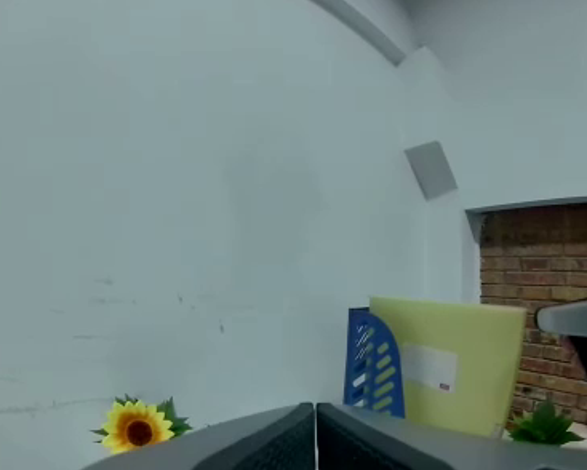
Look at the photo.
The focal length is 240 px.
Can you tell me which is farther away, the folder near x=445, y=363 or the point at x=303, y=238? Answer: The point at x=303, y=238 is the more distant one.
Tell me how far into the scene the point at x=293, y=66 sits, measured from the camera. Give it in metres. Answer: Around 0.639 metres.
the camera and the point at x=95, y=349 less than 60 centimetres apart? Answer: yes
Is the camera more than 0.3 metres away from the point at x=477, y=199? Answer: yes
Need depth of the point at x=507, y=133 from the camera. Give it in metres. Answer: It's about 0.726 metres away.
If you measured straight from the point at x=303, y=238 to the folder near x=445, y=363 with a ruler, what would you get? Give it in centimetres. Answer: Roughly 39.5 centimetres.
